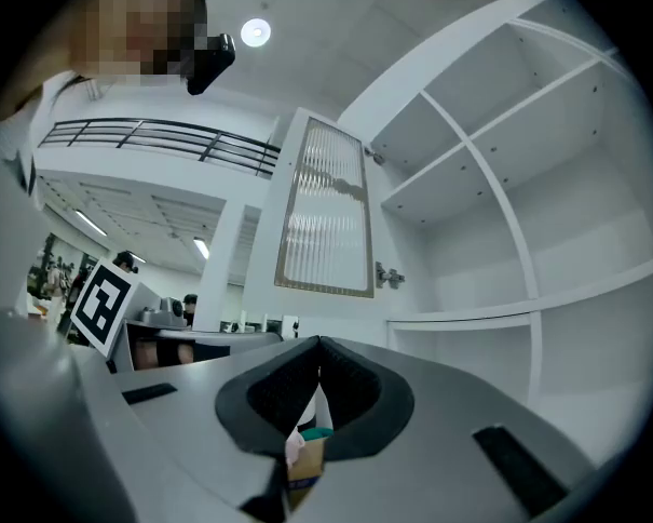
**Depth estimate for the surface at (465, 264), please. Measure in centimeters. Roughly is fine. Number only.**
39

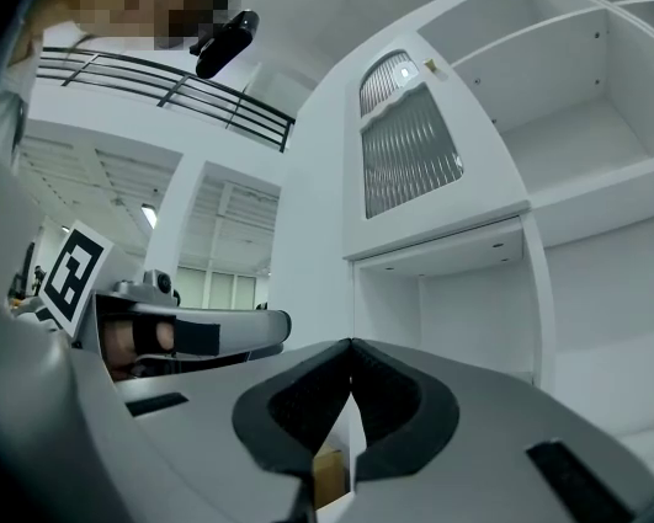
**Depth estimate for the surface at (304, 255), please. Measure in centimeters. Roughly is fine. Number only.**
107

